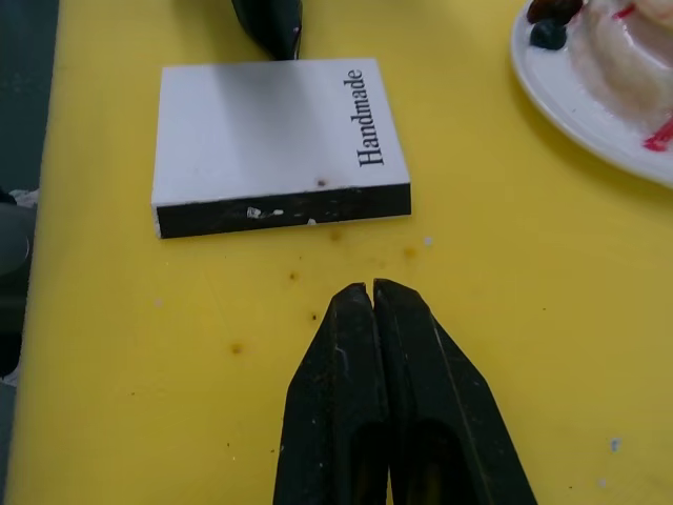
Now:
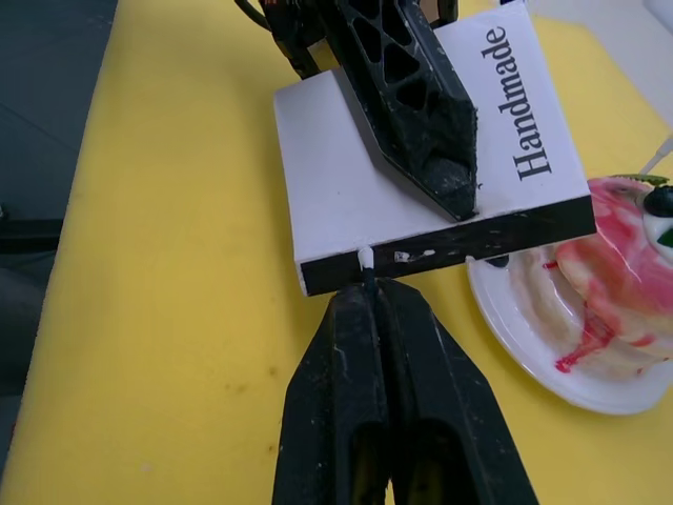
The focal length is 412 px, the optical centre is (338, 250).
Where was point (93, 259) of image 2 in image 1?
[84, 125]
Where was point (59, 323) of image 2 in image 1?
[60, 187]
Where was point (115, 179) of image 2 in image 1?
[95, 49]
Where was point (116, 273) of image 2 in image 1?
[108, 133]
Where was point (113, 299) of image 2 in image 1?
[108, 157]
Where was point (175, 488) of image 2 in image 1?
[194, 319]
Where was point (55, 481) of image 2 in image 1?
[78, 322]
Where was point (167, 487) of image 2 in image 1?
[186, 319]
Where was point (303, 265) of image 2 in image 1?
moved
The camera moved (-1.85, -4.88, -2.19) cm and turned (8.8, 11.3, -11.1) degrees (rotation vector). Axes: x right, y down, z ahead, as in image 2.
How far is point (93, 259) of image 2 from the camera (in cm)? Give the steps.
Same point in image 1: (84, 125)
Lens distortion: small
Corrected for the turn = (84, 125) rotated by (-8.8, -11.3, 11.1) degrees = (-1, 119)
Disparity in y = 119 - 259 = -140 px
Pixels from centre = 119 - 250 = -131 px
Depth = (focal length * move down - pixels from centre * move ahead) / disparity = (412 * (-4.88) - (-131) * (-2.19)) / (-140) = (-2010.56 - 286.89) / (-140) = -2297.45 / (-140) = 16.4 cm
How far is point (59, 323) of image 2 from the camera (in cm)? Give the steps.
Same point in image 1: (60, 187)
Lens distortion: small
Corrected for the turn = (60, 187) rotated by (-8.8, -11.3, 11.1) degrees = (-54, 177)
Disparity in y = 177 - 323 = -146 px
Pixels from centre = 177 - 250 = -73 px
Depth = (focal length * move down - pixels from centre * move ahead) / disparity = (412 * (-4.88) - (-73) * (-2.19)) / (-146) = (-2010.56 - 159.87) / (-146) = -2170.43 / (-146) = 14.9 cm
